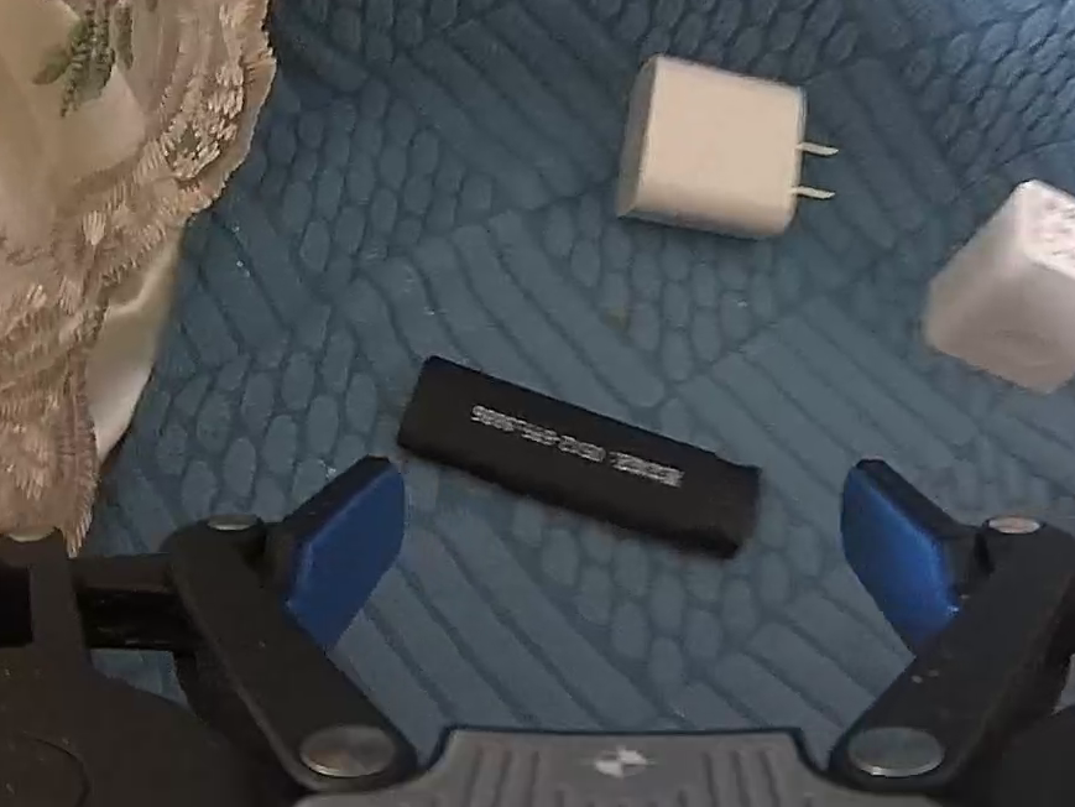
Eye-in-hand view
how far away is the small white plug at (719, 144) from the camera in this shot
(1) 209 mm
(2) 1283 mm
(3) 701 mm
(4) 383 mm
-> 1
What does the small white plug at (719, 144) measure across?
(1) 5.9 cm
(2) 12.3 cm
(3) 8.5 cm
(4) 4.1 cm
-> 4
